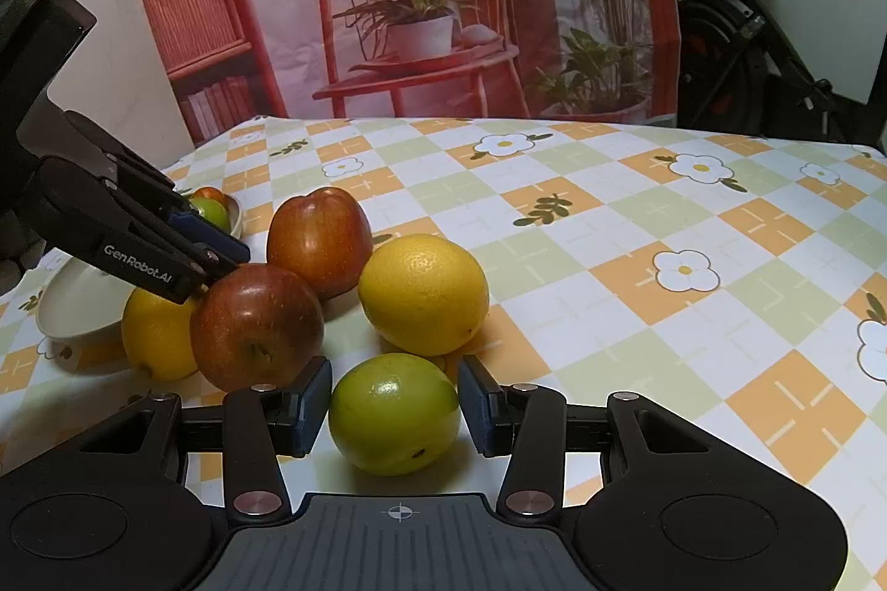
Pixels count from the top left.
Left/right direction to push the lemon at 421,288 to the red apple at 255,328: left.
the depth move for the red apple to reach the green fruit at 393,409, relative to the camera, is closer
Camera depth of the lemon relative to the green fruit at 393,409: farther.
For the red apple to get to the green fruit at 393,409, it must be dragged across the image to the right.
